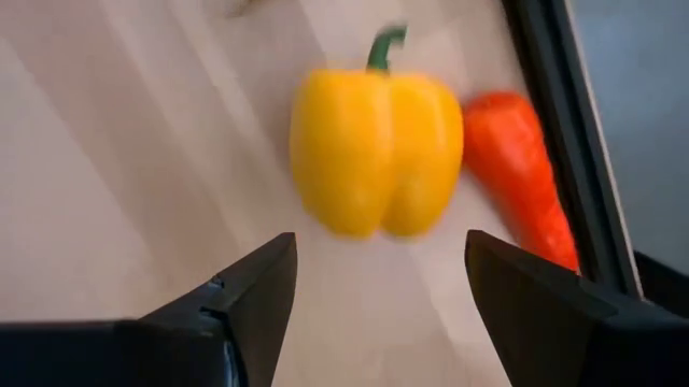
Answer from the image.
- In a horizontally flipped copy of this image, which side of the glossy yellow plastic bell pepper located at <375, 151> would the orange-red pepper located at <519, 171> be on, right or left?
= left
- If someone who confuses left with right were asked to point at the object on the right here, which would they point at, the orange-red pepper located at <519, 171> or the glossy yellow plastic bell pepper located at <375, 151>?
= the glossy yellow plastic bell pepper
